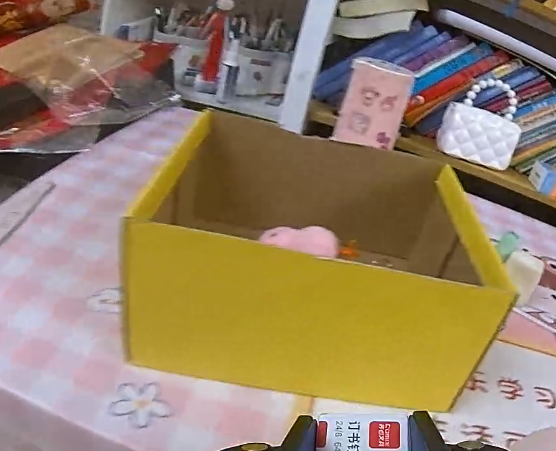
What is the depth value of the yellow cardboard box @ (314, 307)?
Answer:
Approximately 28.7 centimetres.
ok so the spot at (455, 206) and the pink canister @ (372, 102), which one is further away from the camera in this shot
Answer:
The pink canister @ (372, 102), by depth.
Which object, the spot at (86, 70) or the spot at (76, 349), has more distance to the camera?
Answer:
I think the spot at (86, 70).
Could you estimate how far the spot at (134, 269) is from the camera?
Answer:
The spot at (134, 269) sits about 28.5 centimetres away.
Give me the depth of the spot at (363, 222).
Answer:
About 49.5 centimetres.
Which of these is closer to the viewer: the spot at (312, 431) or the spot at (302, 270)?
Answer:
Pretty sure it's the spot at (312, 431).
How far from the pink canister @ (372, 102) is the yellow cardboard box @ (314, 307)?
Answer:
Close to 40.9 centimetres.
